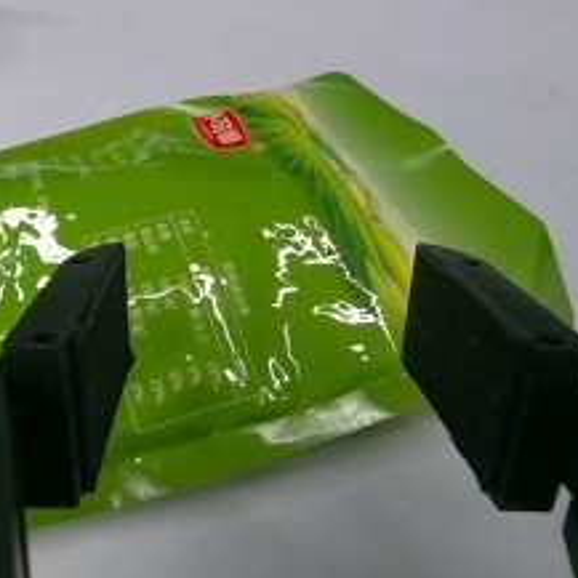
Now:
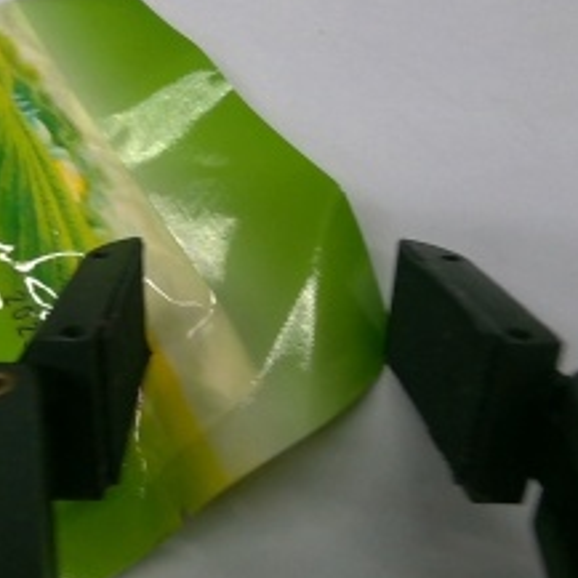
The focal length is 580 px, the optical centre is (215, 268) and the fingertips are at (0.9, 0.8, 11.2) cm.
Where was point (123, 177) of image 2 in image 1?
[387, 199]
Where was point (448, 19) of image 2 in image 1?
out of view
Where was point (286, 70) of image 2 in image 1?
[489, 155]
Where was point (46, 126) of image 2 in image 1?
[336, 162]
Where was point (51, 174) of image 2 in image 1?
[346, 189]
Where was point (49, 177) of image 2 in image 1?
[345, 190]
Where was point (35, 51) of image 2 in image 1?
[312, 119]
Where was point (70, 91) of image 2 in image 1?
[344, 146]
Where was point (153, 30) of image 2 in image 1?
[393, 118]
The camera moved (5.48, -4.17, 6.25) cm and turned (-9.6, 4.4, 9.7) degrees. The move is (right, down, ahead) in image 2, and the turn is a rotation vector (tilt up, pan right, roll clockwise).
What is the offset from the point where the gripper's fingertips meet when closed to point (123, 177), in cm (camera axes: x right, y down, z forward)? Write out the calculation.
Match in image 1: (387, 199)
Lens distortion: small
Without the rotation = (387, 199) rotated by (9.6, -4.4, -9.7) degrees = (323, 75)
Disparity in x = 323 - 123 = 200 px
Pixels from centre = 323 - 215 = 108 px
Depth = (focal length * move right - pixels from centre * move ahead) / disparity = (580 * 5.48 - 108 * 6.25) / 200 = (3178.4 - 675) / 200 = 2503.4 / 200 = 12.5 cm
Right of the camera = (x - centre x) * depth / focal length = (123 - 215) * 12.5 / 580 = -2.0 cm
Down from the camera = (y - centre y) * depth / focal length = (177 - 268) * 12.5 / 580 = -2.0 cm
From the fingertips = (right, down, depth) - fingertips = (-2.0, -2.0, 12.5) - (0.9, 0.8, 11.2) = (-2.9, -2.8, 1.3) cm
Between the fingers? no
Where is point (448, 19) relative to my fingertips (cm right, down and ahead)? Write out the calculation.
Match in image 1: out of view, so can't triangulate
Estimated depth: about 14.9 cm
Right of the camera = (x - centre x) * depth / focal length = (448 - 215) * 14.9 / 580 = 6.0 cm
Down from the camera = (y - centre y) * depth / focal length = (19 - 268) * 14.9 / 580 = -6.4 cm
From the fingertips = (right, down, depth) - fingertips = (6.0, -6.4, 14.9) - (0.9, 0.8, 11.2) = (5.1, -7.2, 3.7) cm
Between the fingers? no
